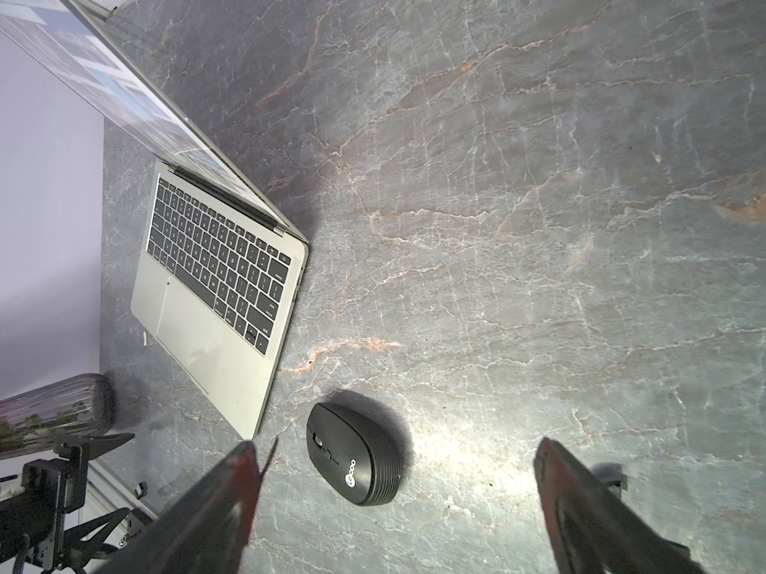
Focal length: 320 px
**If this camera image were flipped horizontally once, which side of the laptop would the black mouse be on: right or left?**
Left.

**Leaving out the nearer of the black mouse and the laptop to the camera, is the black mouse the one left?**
No.

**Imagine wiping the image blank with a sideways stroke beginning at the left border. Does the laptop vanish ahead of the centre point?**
Yes.

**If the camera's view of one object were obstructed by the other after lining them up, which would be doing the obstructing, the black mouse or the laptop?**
The black mouse.

